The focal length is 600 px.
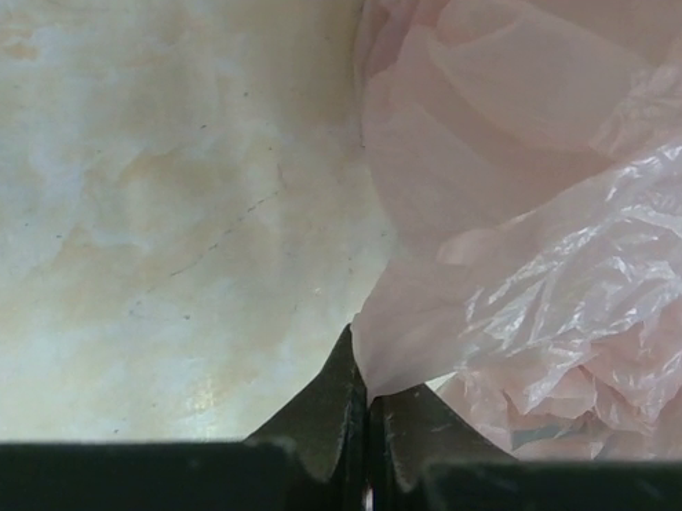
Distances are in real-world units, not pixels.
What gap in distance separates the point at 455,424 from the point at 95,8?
150 millimetres

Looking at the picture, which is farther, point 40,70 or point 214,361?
point 214,361

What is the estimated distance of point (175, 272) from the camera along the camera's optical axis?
21.5 cm

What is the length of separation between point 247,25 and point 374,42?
0.052m

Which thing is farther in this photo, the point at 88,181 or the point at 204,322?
the point at 204,322

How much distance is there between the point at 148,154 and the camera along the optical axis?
0.193 meters

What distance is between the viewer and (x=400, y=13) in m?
0.221

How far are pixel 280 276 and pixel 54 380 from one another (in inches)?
3.51

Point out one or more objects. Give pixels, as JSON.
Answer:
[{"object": "film", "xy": [604, 199]}]

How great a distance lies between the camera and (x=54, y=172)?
17.9 centimetres

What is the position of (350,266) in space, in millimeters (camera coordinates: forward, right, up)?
(266, 5, -5)

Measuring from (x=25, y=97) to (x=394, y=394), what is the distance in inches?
5.29

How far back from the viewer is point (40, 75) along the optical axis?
0.167 metres

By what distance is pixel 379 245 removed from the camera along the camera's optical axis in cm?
27.1

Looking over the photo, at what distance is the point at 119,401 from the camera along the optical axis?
0.223 metres

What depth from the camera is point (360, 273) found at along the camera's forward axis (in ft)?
0.890

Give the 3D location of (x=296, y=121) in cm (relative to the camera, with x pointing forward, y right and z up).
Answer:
(22.0, -1.6, 4.9)

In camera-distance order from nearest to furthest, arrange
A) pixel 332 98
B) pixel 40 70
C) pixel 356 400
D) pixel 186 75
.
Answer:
pixel 356 400, pixel 40 70, pixel 186 75, pixel 332 98
